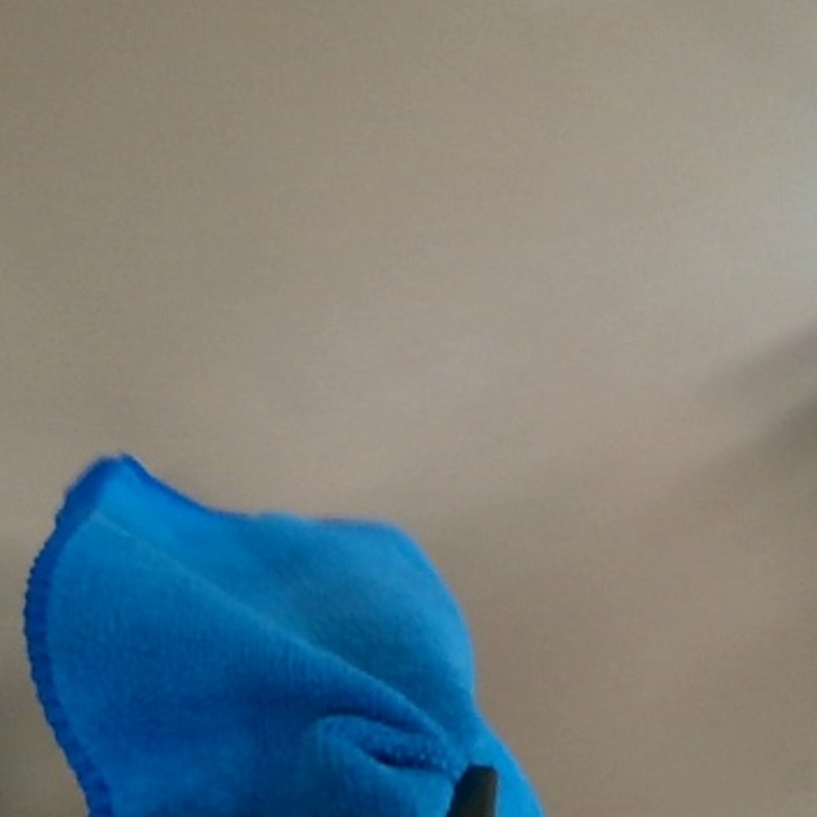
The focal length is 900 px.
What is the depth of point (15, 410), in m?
0.412
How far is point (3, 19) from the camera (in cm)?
44.2
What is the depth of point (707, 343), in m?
0.661
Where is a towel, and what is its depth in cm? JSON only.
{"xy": [253, 679], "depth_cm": 21.1}
